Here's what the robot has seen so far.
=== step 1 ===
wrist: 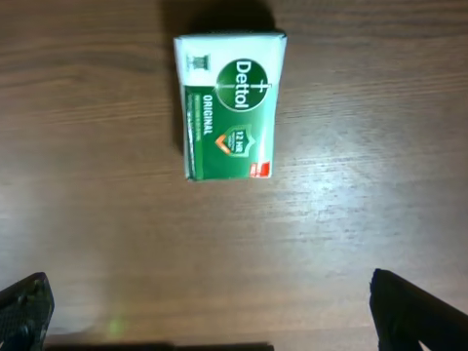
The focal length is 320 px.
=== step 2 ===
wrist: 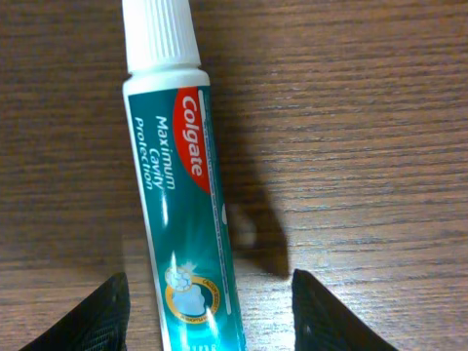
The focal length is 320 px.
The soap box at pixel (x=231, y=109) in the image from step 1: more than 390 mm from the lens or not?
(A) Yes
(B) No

(B)

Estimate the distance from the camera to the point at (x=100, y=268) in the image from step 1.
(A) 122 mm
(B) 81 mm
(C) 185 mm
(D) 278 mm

(D)

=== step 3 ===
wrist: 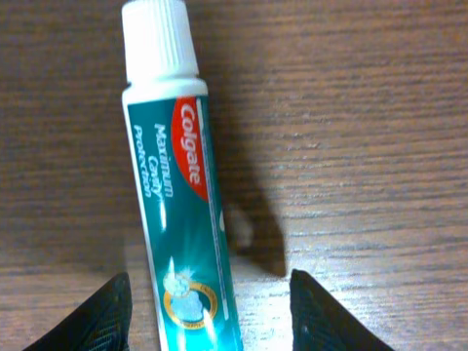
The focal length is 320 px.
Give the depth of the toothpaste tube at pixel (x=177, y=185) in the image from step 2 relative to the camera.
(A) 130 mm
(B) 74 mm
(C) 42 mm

(B)

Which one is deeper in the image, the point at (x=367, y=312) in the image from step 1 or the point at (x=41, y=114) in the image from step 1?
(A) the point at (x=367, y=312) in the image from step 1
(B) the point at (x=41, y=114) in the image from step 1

(A)

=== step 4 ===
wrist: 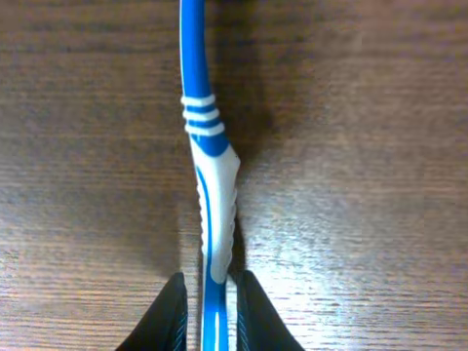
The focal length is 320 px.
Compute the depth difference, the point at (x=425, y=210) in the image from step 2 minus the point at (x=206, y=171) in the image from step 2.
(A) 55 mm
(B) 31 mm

(B)

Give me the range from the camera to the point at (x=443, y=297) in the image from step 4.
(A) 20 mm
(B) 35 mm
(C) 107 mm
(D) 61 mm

(C)

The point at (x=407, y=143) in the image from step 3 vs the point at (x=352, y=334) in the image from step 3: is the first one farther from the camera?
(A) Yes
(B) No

(A)

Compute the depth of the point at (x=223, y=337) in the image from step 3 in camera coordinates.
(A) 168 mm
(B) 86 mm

(B)

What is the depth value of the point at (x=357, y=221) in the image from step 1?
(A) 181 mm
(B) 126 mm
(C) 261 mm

(C)

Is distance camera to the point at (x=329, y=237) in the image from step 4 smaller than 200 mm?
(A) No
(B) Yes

(B)

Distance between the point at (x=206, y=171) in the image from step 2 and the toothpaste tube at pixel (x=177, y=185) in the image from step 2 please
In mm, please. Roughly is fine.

8 mm.

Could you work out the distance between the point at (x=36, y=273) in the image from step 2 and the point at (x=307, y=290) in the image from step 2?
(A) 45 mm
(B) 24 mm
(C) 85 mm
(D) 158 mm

(C)

